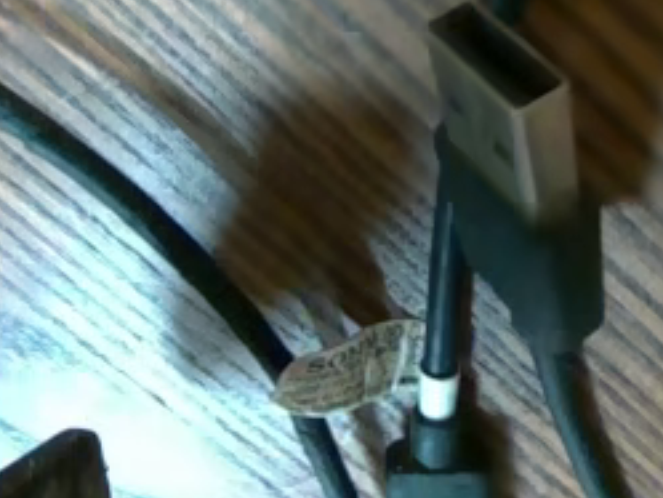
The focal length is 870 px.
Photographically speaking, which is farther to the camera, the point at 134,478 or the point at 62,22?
the point at 134,478

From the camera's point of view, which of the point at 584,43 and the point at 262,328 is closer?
the point at 584,43

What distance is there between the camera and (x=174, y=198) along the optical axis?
96mm

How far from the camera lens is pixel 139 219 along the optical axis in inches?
3.85

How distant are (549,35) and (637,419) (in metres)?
0.04

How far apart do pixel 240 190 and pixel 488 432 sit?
0.130 feet

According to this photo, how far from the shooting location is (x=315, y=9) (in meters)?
0.08

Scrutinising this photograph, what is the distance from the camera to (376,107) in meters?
0.08

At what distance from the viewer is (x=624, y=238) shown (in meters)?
0.08

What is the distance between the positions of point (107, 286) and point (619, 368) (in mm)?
59

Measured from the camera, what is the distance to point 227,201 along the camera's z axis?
0.09 m

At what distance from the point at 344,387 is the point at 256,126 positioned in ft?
0.10

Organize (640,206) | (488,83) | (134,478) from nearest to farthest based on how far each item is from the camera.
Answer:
(488,83)
(640,206)
(134,478)

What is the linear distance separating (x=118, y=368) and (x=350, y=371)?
34 mm

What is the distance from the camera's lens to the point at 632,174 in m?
0.08

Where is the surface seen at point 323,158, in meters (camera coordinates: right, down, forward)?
(-0.001, -0.009, 0.087)

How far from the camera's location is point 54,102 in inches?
3.69

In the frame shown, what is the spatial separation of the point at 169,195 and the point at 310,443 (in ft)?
0.11

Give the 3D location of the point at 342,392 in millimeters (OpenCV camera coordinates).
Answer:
(1, 15, 94)

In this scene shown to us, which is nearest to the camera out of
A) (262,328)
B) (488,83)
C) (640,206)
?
(488,83)

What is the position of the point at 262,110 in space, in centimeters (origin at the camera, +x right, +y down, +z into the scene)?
(-0.7, -1.4, 8.7)

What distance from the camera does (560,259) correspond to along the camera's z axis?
68mm
